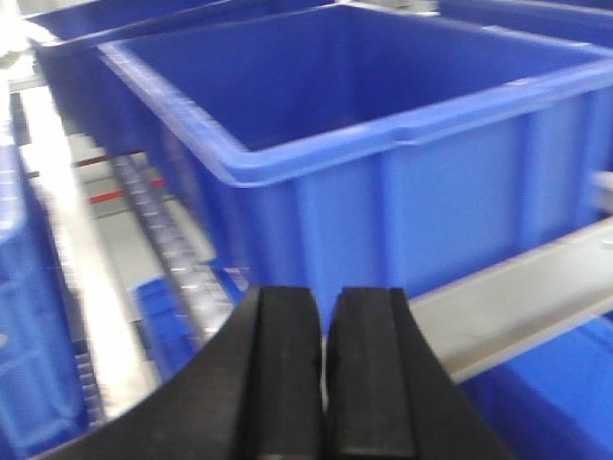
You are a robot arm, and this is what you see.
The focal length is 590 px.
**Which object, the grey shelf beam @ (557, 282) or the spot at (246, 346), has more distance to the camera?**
the grey shelf beam @ (557, 282)

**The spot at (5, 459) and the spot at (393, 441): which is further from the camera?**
the spot at (5, 459)

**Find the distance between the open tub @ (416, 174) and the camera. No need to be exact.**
42 cm

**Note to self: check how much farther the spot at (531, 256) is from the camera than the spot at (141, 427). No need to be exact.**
43 cm

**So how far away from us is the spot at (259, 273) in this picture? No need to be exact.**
44 cm

